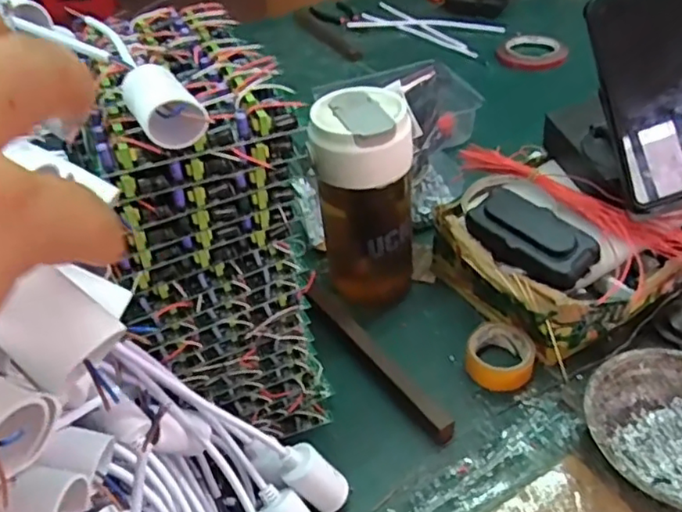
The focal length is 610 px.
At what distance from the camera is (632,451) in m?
0.435

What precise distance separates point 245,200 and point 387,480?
23.3 centimetres

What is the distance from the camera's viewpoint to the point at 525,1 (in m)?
1.177

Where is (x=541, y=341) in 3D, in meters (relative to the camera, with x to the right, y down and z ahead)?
(0.162, 0.069, 0.491)

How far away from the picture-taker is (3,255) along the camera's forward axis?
0.407 ft

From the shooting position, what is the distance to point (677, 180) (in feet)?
1.571

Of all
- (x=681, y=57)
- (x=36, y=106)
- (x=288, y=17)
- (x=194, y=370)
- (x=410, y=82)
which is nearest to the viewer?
(x=36, y=106)

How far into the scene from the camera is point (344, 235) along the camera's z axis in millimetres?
534

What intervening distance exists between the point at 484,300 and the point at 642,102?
0.202 meters

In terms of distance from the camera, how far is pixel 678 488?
411mm

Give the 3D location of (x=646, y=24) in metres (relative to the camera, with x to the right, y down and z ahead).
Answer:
(0.227, -0.172, 0.451)

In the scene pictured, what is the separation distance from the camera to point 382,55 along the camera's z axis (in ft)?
3.204

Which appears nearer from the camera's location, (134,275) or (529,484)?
(134,275)

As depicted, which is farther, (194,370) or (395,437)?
(395,437)

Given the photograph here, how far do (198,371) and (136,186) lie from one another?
0.478 feet

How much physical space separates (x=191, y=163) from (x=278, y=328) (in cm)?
14.6

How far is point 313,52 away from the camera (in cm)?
109.1

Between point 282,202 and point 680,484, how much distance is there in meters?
0.330

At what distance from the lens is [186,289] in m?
0.365

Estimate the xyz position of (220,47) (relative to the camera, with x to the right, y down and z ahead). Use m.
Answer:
(-0.077, -0.134, 0.391)

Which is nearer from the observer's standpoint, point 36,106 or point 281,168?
point 36,106

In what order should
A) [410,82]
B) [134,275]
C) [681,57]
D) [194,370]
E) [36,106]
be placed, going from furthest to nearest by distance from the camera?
[410,82] > [681,57] > [194,370] > [134,275] > [36,106]

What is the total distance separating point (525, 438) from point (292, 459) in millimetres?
182
